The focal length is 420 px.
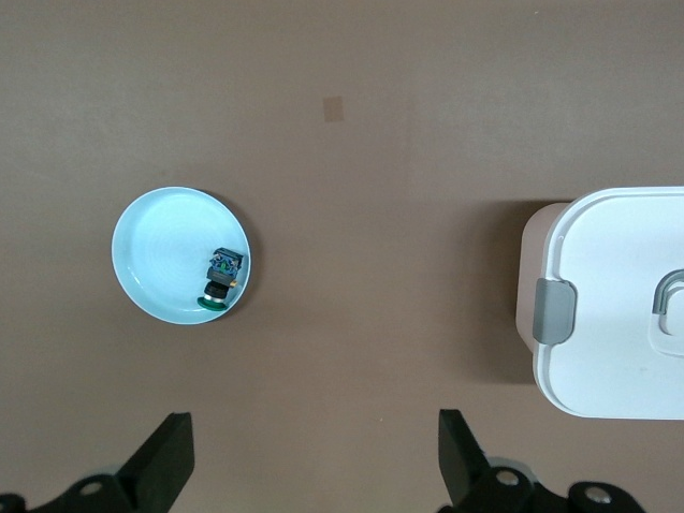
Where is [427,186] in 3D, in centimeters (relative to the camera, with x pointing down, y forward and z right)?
(-9.1, 53.8, 11.1)

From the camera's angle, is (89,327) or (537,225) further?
(89,327)

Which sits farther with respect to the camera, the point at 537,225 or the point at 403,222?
the point at 403,222

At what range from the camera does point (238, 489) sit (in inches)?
25.09

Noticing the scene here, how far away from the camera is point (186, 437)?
0.482 ft

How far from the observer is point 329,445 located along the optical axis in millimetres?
616

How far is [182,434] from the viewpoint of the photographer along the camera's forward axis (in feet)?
0.46

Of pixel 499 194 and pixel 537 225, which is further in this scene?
pixel 499 194

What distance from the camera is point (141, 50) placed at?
1.711 feet

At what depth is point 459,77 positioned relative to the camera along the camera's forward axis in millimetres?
511

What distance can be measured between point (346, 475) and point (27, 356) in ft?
1.66

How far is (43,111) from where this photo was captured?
1.776 feet

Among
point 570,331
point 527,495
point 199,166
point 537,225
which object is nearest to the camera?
point 527,495

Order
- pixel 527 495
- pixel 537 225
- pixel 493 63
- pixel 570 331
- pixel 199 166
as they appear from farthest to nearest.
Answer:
1. pixel 199 166
2. pixel 493 63
3. pixel 537 225
4. pixel 570 331
5. pixel 527 495

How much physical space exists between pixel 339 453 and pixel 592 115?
576mm

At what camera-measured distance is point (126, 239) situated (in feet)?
1.84

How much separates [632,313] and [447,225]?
0.23 m

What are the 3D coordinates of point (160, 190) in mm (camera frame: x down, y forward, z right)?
(-84, 532, -232)

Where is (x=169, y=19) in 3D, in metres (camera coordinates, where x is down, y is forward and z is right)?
(-0.292, 0.513, -0.213)

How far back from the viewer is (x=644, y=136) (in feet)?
1.69

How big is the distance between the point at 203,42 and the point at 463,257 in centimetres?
42.8

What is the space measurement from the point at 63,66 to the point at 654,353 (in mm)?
757

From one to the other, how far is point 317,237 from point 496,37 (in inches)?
13.02
